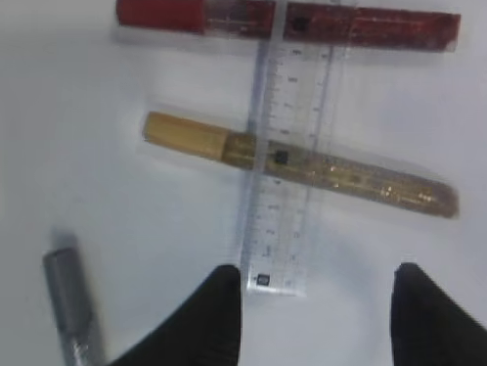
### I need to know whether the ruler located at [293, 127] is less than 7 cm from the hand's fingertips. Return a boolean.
False

